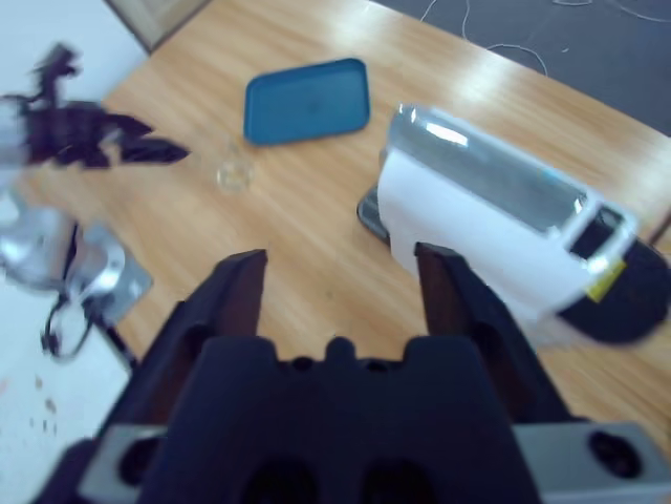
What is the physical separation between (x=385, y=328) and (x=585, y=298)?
0.788 feet

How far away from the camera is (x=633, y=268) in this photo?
0.258 meters

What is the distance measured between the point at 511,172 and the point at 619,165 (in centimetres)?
35.5

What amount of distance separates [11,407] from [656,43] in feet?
8.355

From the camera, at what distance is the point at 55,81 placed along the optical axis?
0.281 meters

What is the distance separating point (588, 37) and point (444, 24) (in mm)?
682

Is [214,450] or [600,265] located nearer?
[214,450]

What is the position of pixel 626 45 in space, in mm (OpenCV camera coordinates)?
(1316, -1025, 1376)

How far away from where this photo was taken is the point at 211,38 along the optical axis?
2.274 ft

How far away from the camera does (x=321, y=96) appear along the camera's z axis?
1.928ft

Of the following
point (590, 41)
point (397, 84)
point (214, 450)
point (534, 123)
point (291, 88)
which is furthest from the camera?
point (590, 41)

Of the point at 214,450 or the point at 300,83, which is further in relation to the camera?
the point at 300,83

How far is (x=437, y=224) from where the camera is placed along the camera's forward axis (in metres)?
0.282

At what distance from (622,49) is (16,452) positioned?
2.408 metres

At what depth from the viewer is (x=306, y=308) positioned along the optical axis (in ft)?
1.538

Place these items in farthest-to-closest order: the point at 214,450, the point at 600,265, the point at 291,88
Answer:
the point at 291,88 → the point at 600,265 → the point at 214,450

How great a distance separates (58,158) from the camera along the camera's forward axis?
0.305 metres

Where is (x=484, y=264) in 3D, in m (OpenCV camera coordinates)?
(0.125, -0.002, 0.275)

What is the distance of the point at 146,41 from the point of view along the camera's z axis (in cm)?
86.7

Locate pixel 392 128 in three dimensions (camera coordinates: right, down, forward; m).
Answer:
(0.043, -0.121, 0.275)

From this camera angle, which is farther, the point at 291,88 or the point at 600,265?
the point at 291,88

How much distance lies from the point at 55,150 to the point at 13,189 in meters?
0.582

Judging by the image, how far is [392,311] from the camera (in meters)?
0.447
